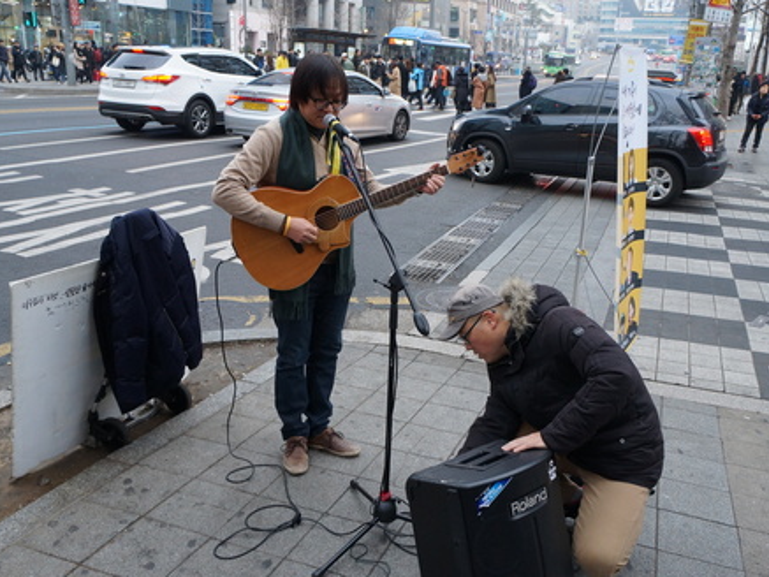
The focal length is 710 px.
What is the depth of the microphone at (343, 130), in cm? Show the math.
Opposite edges: (325, 115), (358, 143)
Physical size across the view ≈ 18.5 cm
Apparent size = √((358 − 325)² + (143 − 115)²) = 43 px
Distance = focal length × physical size / apparent size = 710 × 18.5 / 43 = 305.5 cm
